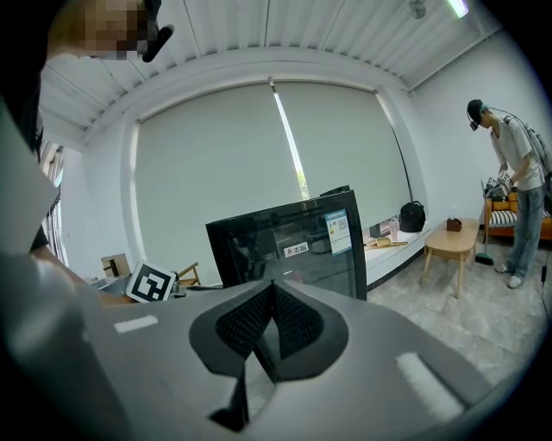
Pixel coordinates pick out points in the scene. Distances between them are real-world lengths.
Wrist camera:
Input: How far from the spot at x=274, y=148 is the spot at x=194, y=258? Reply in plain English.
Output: The estimated distance from the spot at x=274, y=148 to the spot at x=194, y=258 is 135.9 cm.
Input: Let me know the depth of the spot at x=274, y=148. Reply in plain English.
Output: The z-distance from the camera to the spot at x=274, y=148 is 121.6 cm.
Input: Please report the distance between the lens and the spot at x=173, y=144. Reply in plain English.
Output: The spot at x=173, y=144 lies at roughly 110.1 cm from the camera.
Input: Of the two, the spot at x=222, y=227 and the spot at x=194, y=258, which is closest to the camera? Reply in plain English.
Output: The spot at x=222, y=227 and the spot at x=194, y=258 differ in depth, and the closer of them is the spot at x=222, y=227.
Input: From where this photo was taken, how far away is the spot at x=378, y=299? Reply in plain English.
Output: The distance from the camera to the spot at x=378, y=299 comes out to 104.6 cm.
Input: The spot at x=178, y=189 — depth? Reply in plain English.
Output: In this image, the depth of the spot at x=178, y=189 is roughly 111.9 cm.
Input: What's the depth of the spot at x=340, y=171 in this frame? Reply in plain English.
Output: Seen from the camera, the spot at x=340, y=171 lies at a depth of 130.2 cm.
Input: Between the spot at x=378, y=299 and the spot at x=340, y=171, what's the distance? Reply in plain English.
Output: Taking depth into account, the spot at x=378, y=299 and the spot at x=340, y=171 are 146.1 cm apart.
